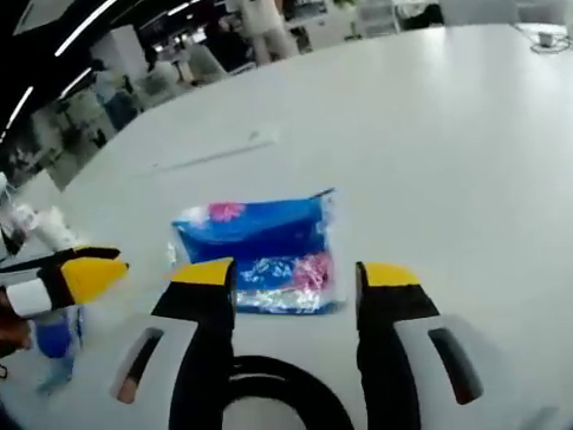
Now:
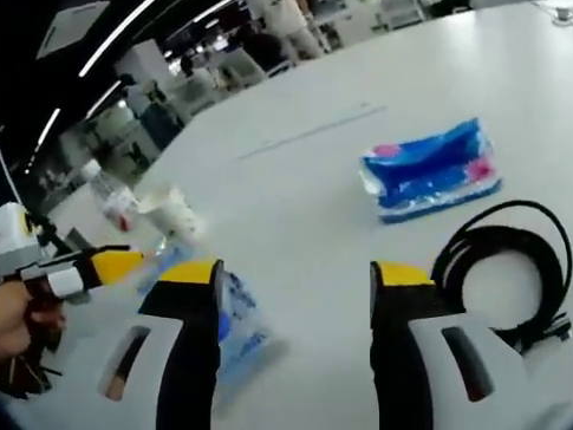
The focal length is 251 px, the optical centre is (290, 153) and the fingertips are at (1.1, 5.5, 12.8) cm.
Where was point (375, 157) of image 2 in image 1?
[193, 225]
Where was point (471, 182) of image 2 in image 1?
[300, 290]
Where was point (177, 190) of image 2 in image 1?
[57, 210]
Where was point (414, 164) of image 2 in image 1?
[233, 244]
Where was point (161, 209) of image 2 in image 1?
[41, 228]
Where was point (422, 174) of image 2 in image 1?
[247, 258]
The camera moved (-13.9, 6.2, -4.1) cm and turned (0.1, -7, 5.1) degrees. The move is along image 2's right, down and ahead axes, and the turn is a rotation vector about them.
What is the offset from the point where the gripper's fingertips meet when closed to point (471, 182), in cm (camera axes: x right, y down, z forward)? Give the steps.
Match in image 1: (300, 290)
Lens distortion: too large to triangulate
Depth by eye ≈ 19.3 cm
Right of the camera ≈ 17.3 cm
Down from the camera ≈ 2.8 cm
From the fingertips = (right, down, depth) - fingertips = (17.3, 2.8, 19.3) - (1.1, 5.5, 12.8) = (16.2, -2.7, 6.5) cm
Is that point where the fingertips would close? no
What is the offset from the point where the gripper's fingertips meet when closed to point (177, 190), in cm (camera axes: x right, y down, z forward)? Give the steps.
Match in image 1: (57, 210)
Lens distortion: too large to triangulate
Depth by eye ≈ 31.2 cm
Right of the camera ≈ -15.3 cm
Down from the camera ≈ 5.0 cm
From the fingertips = (right, down, depth) - fingertips = (-15.3, 5.0, 31.2) - (1.1, 5.5, 12.8) = (-16.4, -0.5, 18.4) cm
Is that point where the fingertips would close? no
